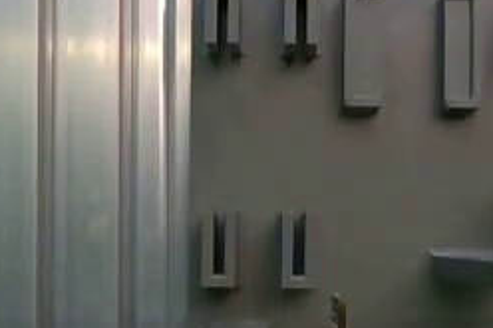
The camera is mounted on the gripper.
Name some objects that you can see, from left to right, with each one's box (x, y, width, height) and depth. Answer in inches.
1. gray plastic part: [199, 213, 42, 77], 14.3 in
2. gray plastic part: [278, 213, 40, 77], 14.4 in

